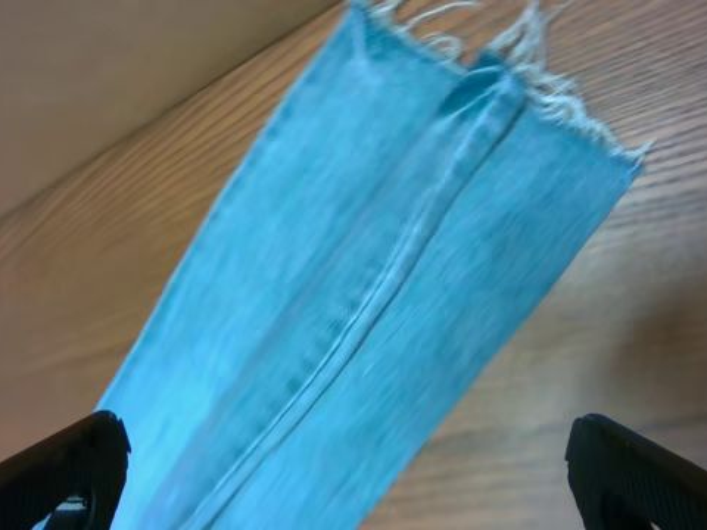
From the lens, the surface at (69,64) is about 29.2cm away.
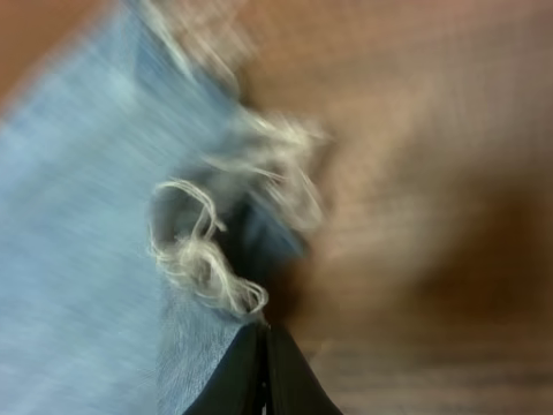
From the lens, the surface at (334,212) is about 12.9cm away.
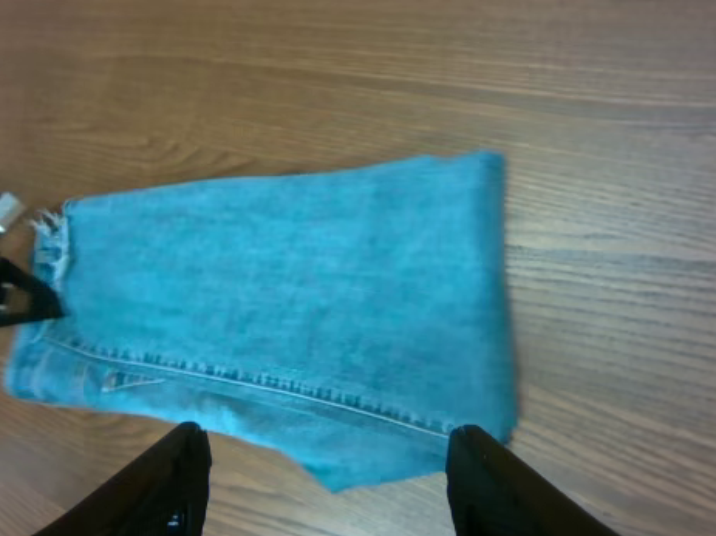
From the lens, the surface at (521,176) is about 39.6cm away.
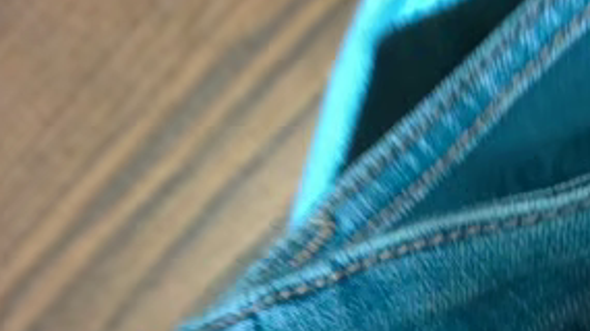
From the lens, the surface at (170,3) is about 14.6cm away.
